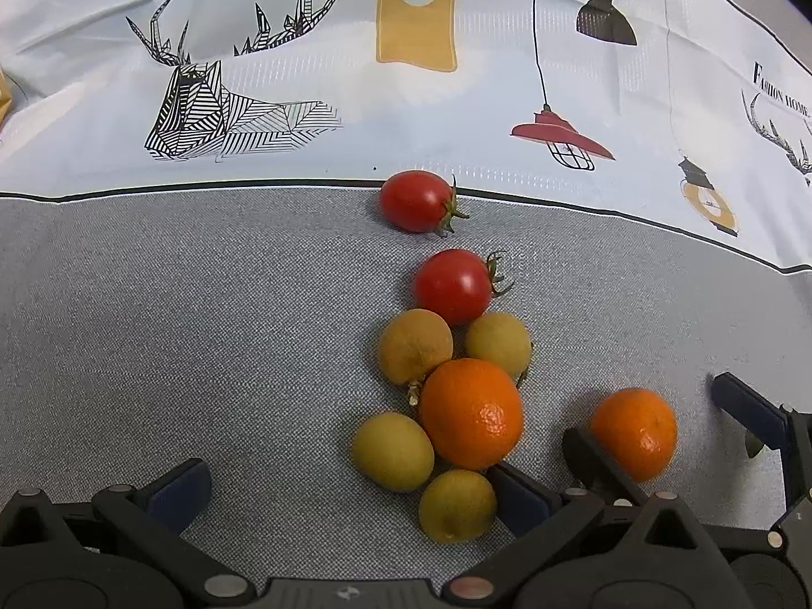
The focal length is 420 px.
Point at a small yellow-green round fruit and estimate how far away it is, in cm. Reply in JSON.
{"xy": [391, 450], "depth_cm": 13.8}
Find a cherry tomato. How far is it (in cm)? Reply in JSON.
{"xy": [417, 201], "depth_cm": 17.5}
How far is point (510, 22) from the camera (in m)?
0.23
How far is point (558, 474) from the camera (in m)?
0.15
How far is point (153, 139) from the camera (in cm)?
21.9
